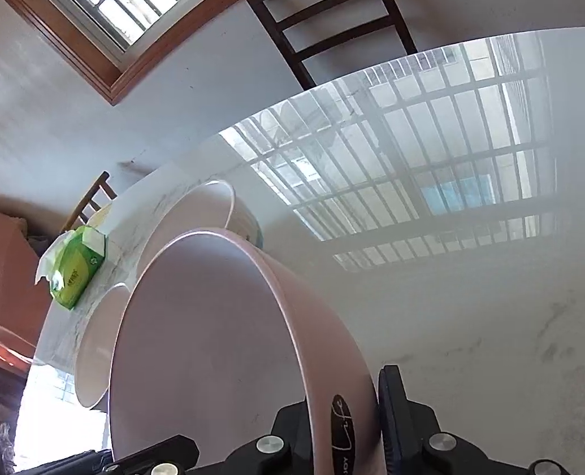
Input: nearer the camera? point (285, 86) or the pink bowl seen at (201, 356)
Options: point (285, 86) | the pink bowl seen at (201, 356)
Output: the pink bowl seen at (201, 356)
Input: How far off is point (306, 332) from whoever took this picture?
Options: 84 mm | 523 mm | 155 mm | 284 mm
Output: 84 mm
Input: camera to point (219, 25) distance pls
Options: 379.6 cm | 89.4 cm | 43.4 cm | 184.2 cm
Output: 89.4 cm
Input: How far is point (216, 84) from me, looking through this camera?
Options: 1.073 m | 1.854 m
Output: 1.073 m
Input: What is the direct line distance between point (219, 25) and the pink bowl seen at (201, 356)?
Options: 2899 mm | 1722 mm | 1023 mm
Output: 1023 mm
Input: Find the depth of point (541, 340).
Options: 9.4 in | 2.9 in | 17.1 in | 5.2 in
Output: 5.2 in
